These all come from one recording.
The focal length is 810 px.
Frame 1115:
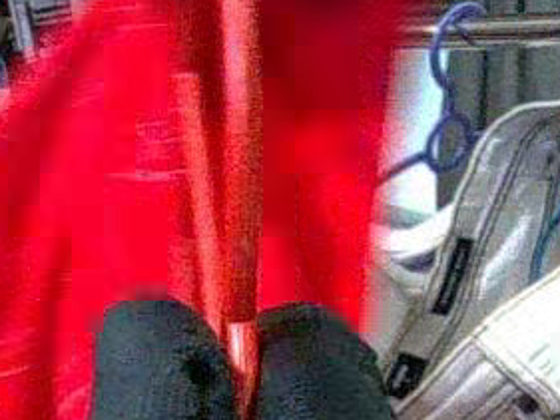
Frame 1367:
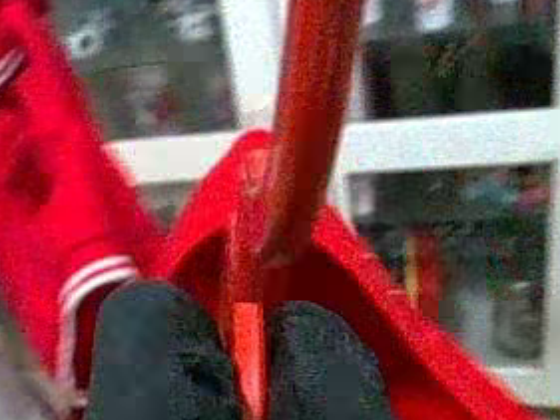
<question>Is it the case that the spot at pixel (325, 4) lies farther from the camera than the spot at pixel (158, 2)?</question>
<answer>no</answer>
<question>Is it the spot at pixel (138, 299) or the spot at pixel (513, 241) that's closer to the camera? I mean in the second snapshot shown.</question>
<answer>the spot at pixel (138, 299)</answer>
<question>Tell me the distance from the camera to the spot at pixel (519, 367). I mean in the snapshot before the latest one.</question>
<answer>15.4 inches</answer>
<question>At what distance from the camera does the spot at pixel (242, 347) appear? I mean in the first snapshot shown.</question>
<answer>3.3 inches</answer>
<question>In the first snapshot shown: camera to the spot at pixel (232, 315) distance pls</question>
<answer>3.4 inches</answer>
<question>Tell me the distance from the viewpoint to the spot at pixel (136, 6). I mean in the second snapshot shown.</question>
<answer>39.7 inches</answer>
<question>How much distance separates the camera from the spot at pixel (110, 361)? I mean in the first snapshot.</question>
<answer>2.9 inches</answer>
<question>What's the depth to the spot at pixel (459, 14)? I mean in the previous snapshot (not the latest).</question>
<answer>20.7 inches</answer>
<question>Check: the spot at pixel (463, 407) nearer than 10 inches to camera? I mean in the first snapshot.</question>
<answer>no</answer>
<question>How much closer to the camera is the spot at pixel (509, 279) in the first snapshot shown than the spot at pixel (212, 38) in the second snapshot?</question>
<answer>16.7 inches</answer>
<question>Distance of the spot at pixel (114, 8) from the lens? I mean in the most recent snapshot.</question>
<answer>39.9 inches</answer>
